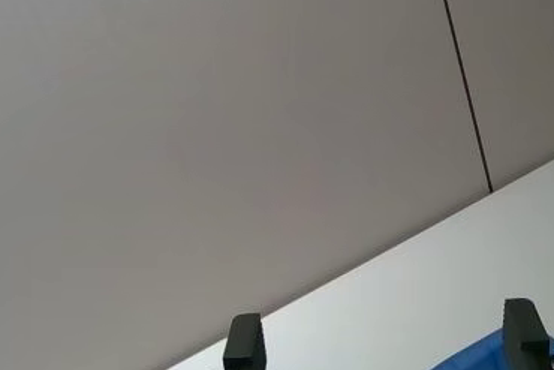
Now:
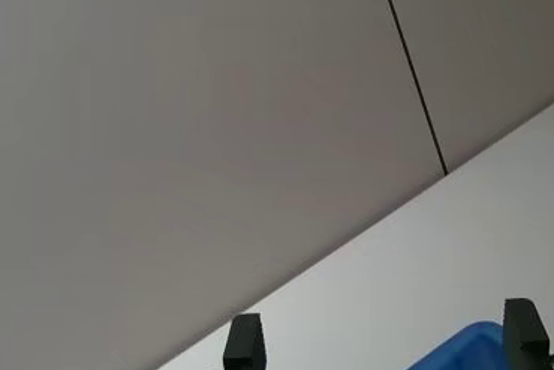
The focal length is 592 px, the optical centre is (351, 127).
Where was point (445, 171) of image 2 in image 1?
[490, 189]
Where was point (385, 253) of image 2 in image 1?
[426, 261]
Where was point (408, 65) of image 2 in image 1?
[461, 83]
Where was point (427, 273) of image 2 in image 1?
[466, 282]
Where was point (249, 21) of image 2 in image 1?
[316, 30]
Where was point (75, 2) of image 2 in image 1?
[163, 1]
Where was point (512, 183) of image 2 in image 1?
out of view
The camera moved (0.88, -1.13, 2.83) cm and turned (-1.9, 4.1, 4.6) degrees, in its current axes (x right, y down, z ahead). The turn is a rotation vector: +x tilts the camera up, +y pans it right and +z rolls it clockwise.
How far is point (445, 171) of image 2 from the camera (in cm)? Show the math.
Same point in image 1: (490, 189)
Lens distortion: small
With the camera's turn undone = (490, 189) rotated by (1.9, -4.1, -4.6) degrees = (449, 159)
Shift in y = 159 - 171 = -12 px
Pixels from centre = 159 - 127 = 32 px
Depth = (focal length * move down - pixels from centre * move ahead) / shift = (592 * (-1.13) - 32 * 2.83) / (-12) = (-668.96 - 90.56) / (-12) = -759.52 / (-12) = 63.3 cm
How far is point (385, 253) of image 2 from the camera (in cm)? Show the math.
Same point in image 1: (426, 261)
Lens distortion: small
With the camera's turn undone = (426, 261) rotated by (1.9, -4.1, -4.6) degrees = (393, 235)
Shift in y = 235 - 253 = -18 px
Pixels from centre = 235 - 127 = 108 px
Depth = (focal length * move down - pixels from centre * move ahead) / shift = (592 * (-1.13) - 108 * 2.83) / (-18) = (-668.96 - 305.64) / (-18) = -974.6 / (-18) = 54.1 cm
